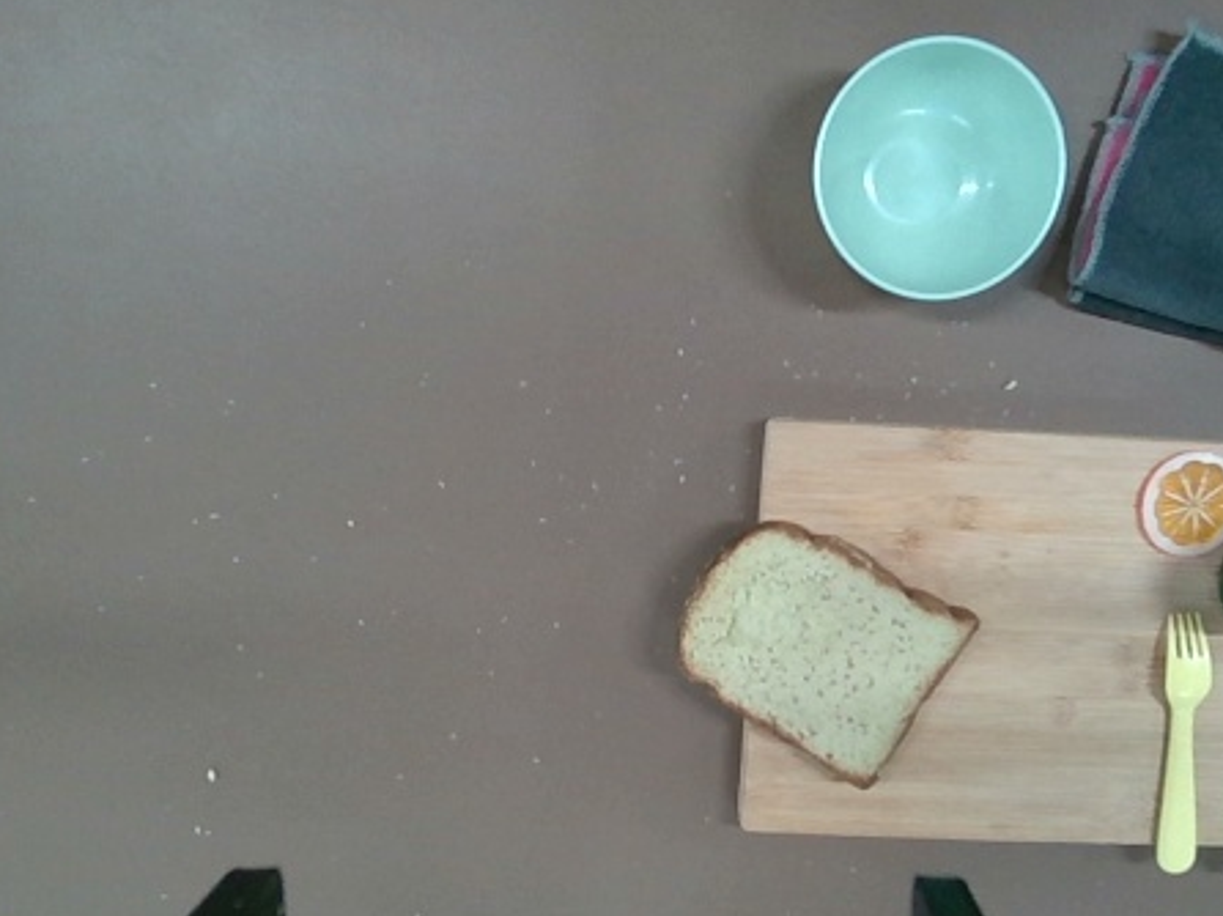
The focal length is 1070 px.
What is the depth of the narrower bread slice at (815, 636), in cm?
58.9
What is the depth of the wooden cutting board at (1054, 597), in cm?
62.7
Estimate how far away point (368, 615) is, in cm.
59.6
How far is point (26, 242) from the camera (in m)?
0.549
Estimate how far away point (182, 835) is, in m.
0.622
